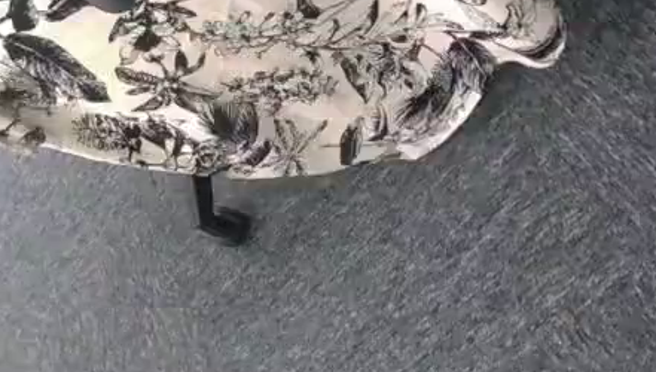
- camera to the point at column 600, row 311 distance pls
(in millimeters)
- 544 mm.
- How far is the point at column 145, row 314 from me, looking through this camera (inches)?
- 35.7 in.
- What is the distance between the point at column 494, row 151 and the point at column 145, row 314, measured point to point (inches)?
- 21.6 in.
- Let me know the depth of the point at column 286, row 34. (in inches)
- 17.1 in.
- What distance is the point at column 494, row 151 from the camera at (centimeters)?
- 61.7 cm.
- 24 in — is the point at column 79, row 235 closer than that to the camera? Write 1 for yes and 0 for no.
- 0
